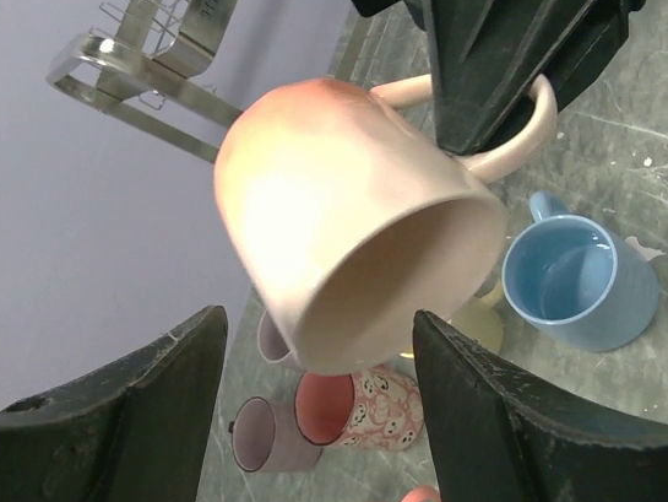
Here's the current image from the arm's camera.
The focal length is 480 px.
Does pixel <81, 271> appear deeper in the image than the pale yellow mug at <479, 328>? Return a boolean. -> true
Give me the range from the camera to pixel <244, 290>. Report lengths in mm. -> Somewhere near 842mm.
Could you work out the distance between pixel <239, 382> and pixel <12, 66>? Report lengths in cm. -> Straight line: 54.5cm.
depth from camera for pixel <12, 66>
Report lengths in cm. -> Approximately 58.6cm.
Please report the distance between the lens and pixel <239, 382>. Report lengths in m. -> Depth: 0.785m.
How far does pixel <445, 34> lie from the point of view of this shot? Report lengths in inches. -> Somewhere near 6.9in.
